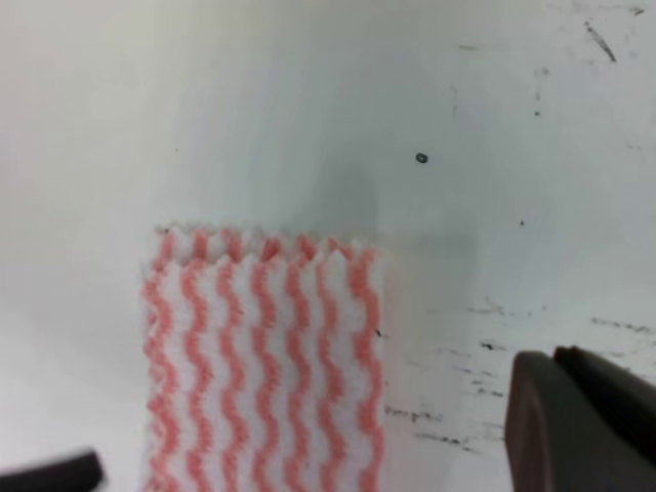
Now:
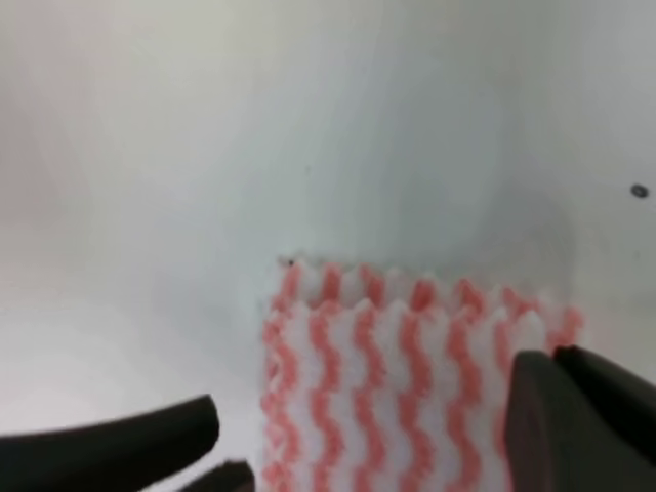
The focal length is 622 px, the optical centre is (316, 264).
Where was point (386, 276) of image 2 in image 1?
[243, 236]
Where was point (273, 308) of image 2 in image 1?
[151, 268]
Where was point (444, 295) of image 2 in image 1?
[286, 248]
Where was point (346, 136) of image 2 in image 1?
[204, 126]
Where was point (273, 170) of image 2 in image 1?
[147, 155]
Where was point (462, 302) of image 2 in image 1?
[298, 252]
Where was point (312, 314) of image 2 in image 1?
[182, 270]
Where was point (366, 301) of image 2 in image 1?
[226, 257]
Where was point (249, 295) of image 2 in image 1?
[132, 260]
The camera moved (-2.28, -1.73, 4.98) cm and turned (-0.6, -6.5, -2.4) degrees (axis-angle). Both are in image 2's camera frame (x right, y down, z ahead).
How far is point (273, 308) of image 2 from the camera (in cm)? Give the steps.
In image 1: (151, 268)
Lens distortion: small
Without the rotation = (151, 268) rotated by (0.6, 6.5, 2.4) degrees = (225, 256)
Disparity in y = 256 - 308 = -52 px
Pixels from centre = 256 - 264 = -8 px
Depth = (focal length × move down - pixels from centre × move ahead) / disparity = (622 × (-1.73) - (-8) × 4.98) / (-52) = (-1076.06 - (-39.84)) / (-52) = -1036.22 / (-52) = 19.9 cm
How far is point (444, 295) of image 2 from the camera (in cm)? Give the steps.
In image 1: (286, 248)
Lens distortion: small
Without the rotation = (286, 248) rotated by (0.6, 6.5, 2.4) degrees = (357, 242)
Disparity in x = 357 - 444 = -87 px
Pixels from centre = 357 - 316 = 41 px
Depth = (focal length × move right - pixels from centre × move ahead) / disparity = (622 × (-2.28) - 41 × 4.98) / (-87) = (-1418.16 - 204.18) / (-87) = -1622.34 / (-87) = 18.6 cm
